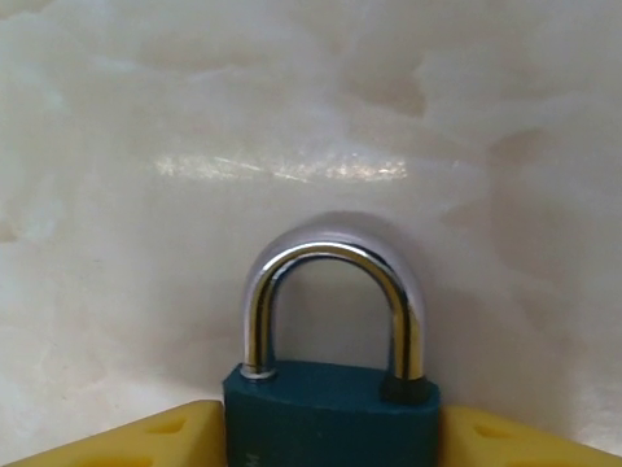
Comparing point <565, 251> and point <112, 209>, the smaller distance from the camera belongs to point <565, 251>.
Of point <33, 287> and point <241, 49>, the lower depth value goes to point <241, 49>.
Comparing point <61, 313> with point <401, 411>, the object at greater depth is point <61, 313>.
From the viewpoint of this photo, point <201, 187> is 94 millimeters away.
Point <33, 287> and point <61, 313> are 8 millimeters apart.
